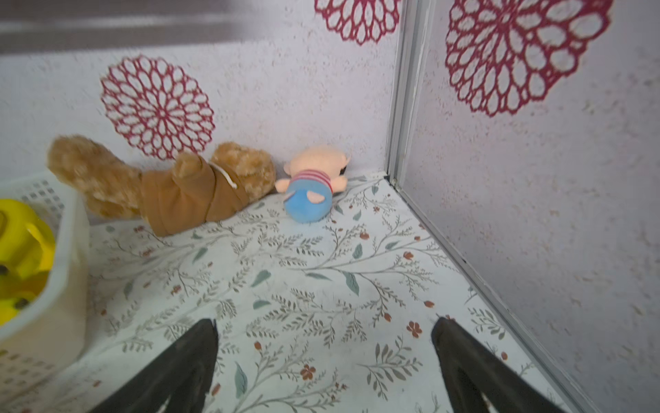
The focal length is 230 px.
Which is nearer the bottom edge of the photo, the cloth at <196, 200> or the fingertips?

The fingertips are closer to the bottom edge than the cloth at <196, 200>.

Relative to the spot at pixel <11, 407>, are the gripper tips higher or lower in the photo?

The gripper tips are higher in the photo.

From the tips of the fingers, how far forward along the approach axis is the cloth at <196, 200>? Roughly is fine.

It's 269 mm.

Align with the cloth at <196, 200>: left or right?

Left, judging by the image.

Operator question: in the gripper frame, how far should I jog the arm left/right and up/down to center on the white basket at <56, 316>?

Move the gripper 257 mm left and 99 mm down.

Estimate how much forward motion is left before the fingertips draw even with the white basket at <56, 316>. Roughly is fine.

Roughly 85 mm ahead of the tips.

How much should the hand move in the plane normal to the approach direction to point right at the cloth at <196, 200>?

The alignment correction needed for the cloth at <196, 200> in gripper coordinates is 214 mm left and 75 mm down.

